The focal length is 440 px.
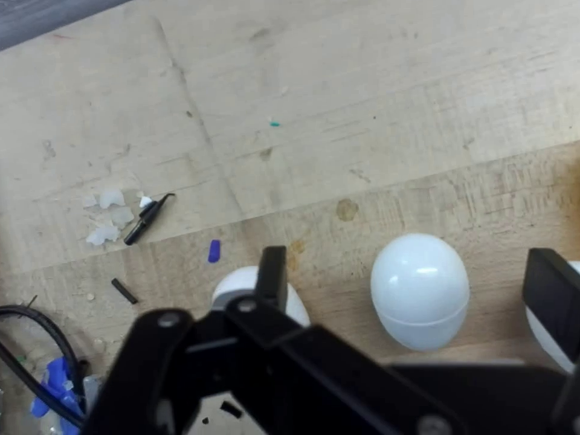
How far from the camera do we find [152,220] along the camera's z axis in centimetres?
27.3

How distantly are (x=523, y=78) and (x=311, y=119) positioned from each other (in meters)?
0.107

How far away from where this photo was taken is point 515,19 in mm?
205

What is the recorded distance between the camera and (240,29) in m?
0.244

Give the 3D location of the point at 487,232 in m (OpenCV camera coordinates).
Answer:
(0.102, 0.008, 0.220)

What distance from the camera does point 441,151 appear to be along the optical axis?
0.728 feet

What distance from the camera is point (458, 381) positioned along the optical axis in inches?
3.50

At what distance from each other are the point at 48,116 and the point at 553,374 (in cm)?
29.7

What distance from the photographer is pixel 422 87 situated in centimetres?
22.1

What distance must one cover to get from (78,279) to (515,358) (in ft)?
0.866

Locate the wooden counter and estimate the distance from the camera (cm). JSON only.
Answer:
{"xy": [431, 109], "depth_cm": 22.1}

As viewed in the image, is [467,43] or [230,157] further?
[230,157]

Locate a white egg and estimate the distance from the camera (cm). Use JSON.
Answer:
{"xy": [420, 291], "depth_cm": 18.1}

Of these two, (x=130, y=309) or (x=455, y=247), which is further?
(x=130, y=309)

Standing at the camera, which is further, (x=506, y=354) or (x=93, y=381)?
(x=93, y=381)

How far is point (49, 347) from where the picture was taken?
1.004 feet

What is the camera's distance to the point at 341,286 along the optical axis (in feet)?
0.805

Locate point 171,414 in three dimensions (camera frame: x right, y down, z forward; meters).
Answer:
(-0.022, 0.037, 0.086)

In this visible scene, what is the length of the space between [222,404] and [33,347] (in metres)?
0.136
